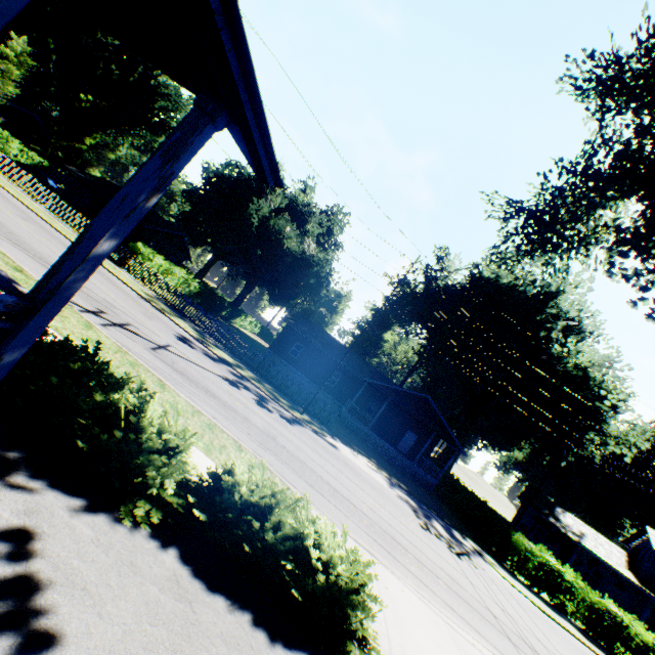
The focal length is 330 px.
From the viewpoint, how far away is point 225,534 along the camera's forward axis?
4910 mm

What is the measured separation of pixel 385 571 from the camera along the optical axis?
806 cm

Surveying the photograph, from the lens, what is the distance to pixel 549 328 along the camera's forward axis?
4400 centimetres

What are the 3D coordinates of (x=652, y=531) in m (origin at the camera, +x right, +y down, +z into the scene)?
(32.87, 20.65, 33.12)

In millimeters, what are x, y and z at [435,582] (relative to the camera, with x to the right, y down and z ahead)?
(3225, 7626, 9781)

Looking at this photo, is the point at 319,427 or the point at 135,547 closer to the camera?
the point at 135,547

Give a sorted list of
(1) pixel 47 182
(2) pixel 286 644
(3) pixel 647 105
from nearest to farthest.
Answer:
(2) pixel 286 644 → (3) pixel 647 105 → (1) pixel 47 182

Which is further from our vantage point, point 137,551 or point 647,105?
point 647,105

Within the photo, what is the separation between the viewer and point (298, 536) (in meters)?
5.14

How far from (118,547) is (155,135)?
235 ft

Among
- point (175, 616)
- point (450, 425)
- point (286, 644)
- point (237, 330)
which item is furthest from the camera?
point (450, 425)

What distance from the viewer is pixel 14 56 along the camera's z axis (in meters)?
25.0

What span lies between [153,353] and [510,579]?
21.1 m

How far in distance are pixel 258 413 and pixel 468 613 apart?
9151mm

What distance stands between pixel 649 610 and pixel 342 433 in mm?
27533

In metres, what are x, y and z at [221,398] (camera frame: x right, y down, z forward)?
(-3.80, 2.55, 11.74)

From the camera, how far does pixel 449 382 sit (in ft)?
187

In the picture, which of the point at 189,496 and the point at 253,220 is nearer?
the point at 189,496

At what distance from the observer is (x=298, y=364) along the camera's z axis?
35125 mm

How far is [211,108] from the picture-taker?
299 centimetres

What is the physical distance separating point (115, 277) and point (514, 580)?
2784 cm

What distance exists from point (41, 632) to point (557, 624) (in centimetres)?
2265

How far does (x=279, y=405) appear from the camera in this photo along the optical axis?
58.3 feet
